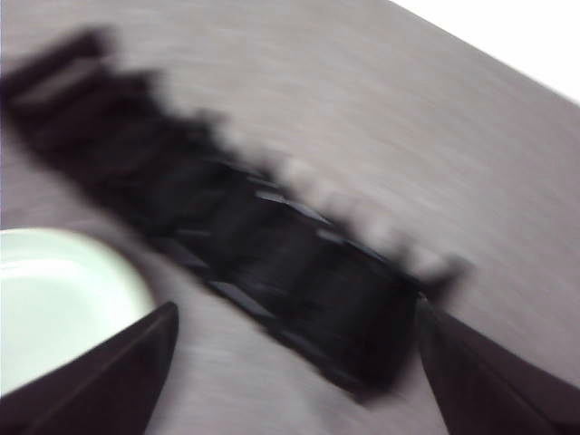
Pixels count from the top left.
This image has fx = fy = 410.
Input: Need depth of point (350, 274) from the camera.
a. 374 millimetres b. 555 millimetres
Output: a
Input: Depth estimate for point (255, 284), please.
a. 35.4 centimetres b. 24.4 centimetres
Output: a
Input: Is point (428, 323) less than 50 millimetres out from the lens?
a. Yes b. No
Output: b
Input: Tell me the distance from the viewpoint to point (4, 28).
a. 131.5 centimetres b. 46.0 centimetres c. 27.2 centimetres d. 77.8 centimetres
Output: b
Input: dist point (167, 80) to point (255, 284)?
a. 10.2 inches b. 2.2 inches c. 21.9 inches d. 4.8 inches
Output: a
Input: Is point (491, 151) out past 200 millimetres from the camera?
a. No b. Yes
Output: b
